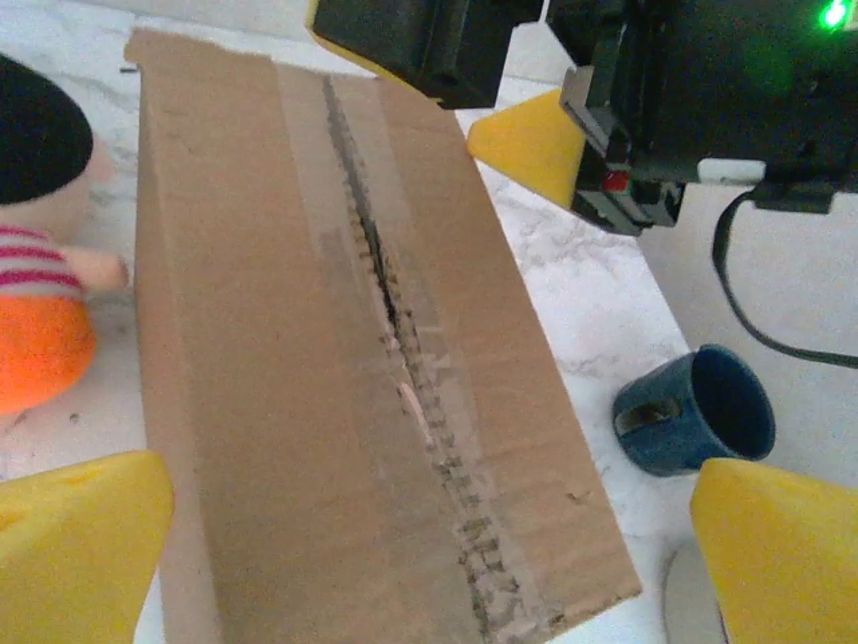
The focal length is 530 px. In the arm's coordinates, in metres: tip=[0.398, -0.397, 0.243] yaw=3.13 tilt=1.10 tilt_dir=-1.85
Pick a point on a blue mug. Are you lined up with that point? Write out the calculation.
Blue mug: pixel (728, 405)
Going straight down, the gripper lands at: (233, 567)
Gap right in the picture ≈ 0.351 m
Gap up in the picture ≈ 0.130 m
Picture right, in the arm's axes = (cos(yaw), sin(yaw)) = (cos(3.13), sin(3.13)) = (-1.000, 0.012)
Picture up, in the arm's axes = (-sin(yaw), cos(yaw)) = (-0.012, -1.000)
Move = gap right · picture right + gap up · picture up = 0.351 · (-1.000, 0.012) + 0.130 · (-0.012, -1.000) = (-0.353, -0.126) m
New position = tip + move = (0.398, -0.397) + (-0.353, -0.126) = (0.045, -0.523) m
Distance to move = √((-0.353)² + (-0.126)²) = 0.375 m
Lined up (within 0.02 m)? 0.375 ≥ 0.02, so no
